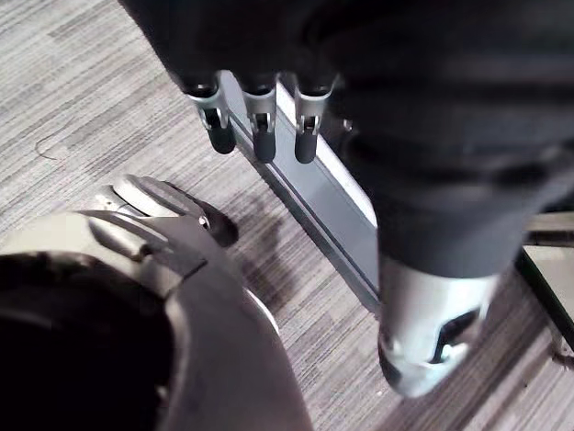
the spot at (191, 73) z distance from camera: 92 mm
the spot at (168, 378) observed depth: 96 mm
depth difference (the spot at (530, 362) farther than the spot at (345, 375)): 102 mm
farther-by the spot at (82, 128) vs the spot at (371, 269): 70 mm
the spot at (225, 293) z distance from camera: 150 mm
